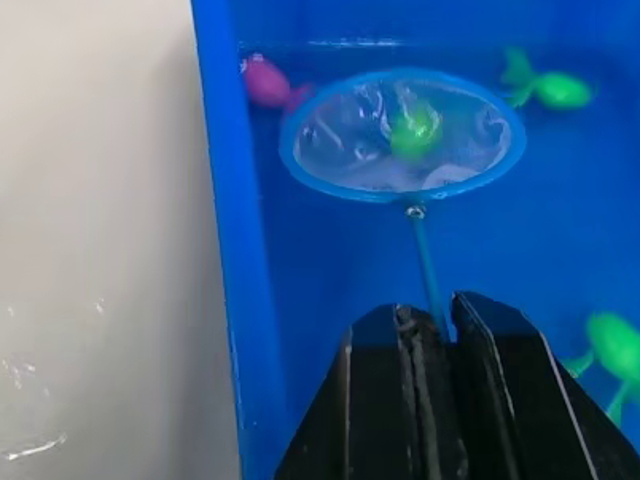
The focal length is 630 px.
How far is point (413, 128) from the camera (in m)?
0.196
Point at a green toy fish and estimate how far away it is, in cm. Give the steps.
Pixel: (559, 91)
Opposite edges: (505, 71), (575, 108)
Size in the image = sqrt((575 - 505)**2 + (108 - 71)**2) = 79 px
Physical size ~ 3.4 cm
Distance from the camera = focal length * physical size / size in the image = 630 * 3.4 / 79 = 27.1 cm
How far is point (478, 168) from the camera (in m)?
0.188
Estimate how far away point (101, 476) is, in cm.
18.9
